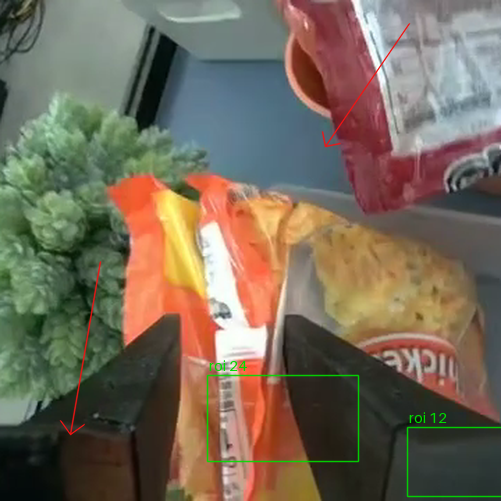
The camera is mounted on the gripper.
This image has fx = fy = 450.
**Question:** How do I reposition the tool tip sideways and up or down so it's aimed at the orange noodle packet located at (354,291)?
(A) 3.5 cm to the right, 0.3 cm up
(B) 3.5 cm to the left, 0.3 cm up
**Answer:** A

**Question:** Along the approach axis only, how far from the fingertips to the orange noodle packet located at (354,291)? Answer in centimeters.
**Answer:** 1.7 cm.

